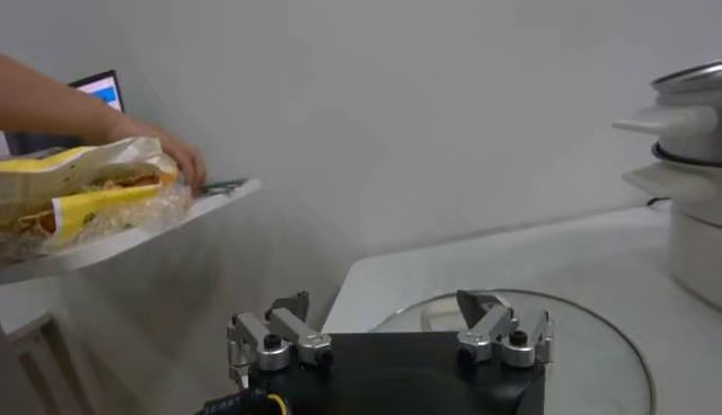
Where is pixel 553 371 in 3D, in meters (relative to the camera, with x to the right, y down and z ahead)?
(0.170, 0.145, 0.332)

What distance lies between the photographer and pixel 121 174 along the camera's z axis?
399mm

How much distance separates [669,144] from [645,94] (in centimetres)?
31.1

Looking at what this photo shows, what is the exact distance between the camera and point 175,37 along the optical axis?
27.93 inches

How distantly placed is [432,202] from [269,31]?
17.22 inches

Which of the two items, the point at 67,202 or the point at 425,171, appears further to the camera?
the point at 425,171

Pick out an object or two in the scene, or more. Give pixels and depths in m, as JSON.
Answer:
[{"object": "cover", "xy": [609, 351], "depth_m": 0.338}]

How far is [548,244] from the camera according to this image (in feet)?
1.905

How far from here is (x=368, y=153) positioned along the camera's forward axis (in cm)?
70.2

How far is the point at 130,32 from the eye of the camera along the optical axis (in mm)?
723

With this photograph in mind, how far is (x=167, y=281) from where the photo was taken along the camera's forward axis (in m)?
0.861

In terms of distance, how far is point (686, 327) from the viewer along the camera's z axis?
1.123 feet

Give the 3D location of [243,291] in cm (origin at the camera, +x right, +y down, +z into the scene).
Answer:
(-27.2, 18.0, 83.0)

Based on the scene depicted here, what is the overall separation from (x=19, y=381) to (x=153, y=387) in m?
0.305

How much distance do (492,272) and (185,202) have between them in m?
0.419

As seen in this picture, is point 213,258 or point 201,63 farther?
point 213,258

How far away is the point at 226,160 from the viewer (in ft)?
2.485
